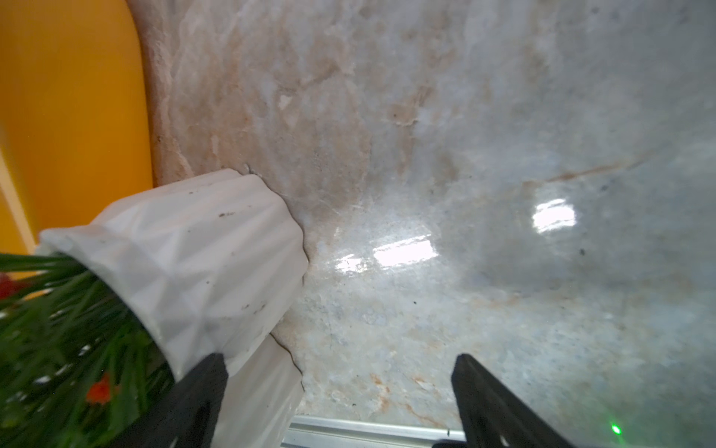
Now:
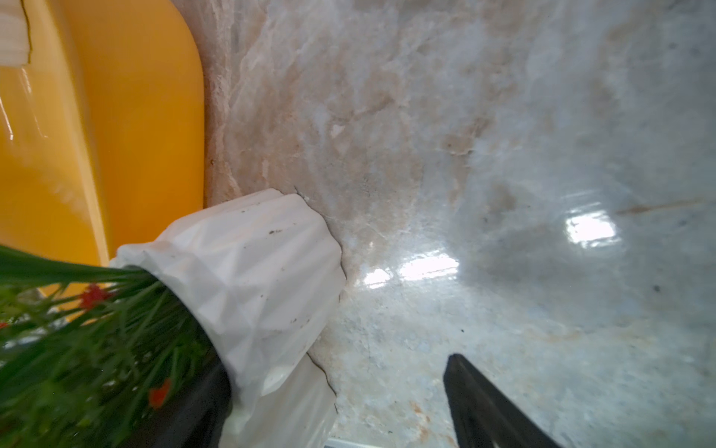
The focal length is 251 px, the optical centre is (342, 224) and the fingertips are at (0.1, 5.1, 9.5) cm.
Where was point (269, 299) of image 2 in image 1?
[216, 286]
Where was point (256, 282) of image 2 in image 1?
[202, 268]
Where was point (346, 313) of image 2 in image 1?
[306, 292]
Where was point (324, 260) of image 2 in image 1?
[283, 243]
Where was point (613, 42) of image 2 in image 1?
[542, 5]
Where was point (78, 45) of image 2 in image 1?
out of view
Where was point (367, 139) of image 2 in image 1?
[315, 110]
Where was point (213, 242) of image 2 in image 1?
[153, 225]
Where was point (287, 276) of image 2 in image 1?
[237, 260]
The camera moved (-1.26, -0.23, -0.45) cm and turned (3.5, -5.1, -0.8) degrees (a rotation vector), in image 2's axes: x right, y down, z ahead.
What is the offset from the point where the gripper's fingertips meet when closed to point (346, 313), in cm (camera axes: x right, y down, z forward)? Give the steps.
Match in image 1: (306, 292)
Lens distortion: small
Without the rotation = (306, 292) rotated by (-3.5, 5.1, 0.8) degrees = (327, 308)
Shift in x = 327 - 346 = -19 px
Pixels from centre = 327 - 342 = -15 px
Depth = (focal length × move right - pixels from centre × move ahead) / shift = (251 × (-1.26) - (-15) × (-0.45)) / (-19) = (-316.26 - 6.75) / (-19) = -323.01 / (-19) = 17.0 cm
Right of the camera ≈ 0.2 cm
Down from the camera ≈ 5.6 cm
From the fingertips = (right, down, depth) - fingertips = (0.2, 5.6, 17.0) - (0.1, 5.1, 9.5) = (0.1, 0.5, 7.5) cm
Is that point where the fingertips would close? no
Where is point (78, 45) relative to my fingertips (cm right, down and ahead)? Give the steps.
Match in image 1: out of view, so can't triangulate
Estimated depth ≈ 10.7 cm
Right of the camera ≈ -11.3 cm
Down from the camera ≈ -7.1 cm
From the fingertips = (right, down, depth) - fingertips = (-11.3, -7.1, 10.7) - (0.1, 5.1, 9.5) = (-11.4, -12.2, 1.2) cm
Is that point where the fingertips would close? no
